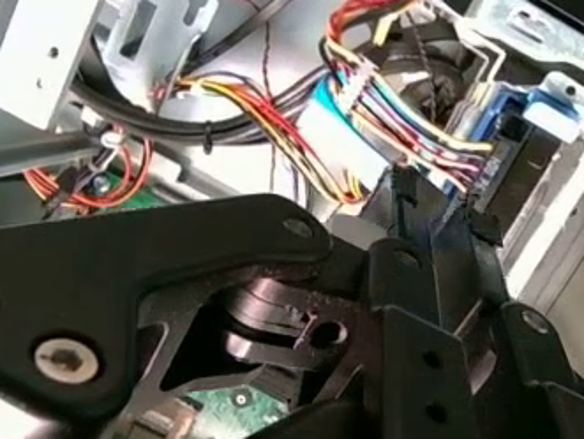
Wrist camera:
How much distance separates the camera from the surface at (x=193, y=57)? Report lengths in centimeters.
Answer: 37.8cm
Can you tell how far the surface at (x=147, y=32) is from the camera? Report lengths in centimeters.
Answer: 32.6cm
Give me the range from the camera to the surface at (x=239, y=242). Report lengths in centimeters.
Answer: 10.1cm
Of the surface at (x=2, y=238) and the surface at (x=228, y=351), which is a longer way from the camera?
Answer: The surface at (x=228, y=351)
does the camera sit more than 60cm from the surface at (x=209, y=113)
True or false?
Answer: False
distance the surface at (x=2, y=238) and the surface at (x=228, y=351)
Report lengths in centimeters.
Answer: 3.9cm
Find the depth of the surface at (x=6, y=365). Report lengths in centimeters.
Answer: 6.8cm
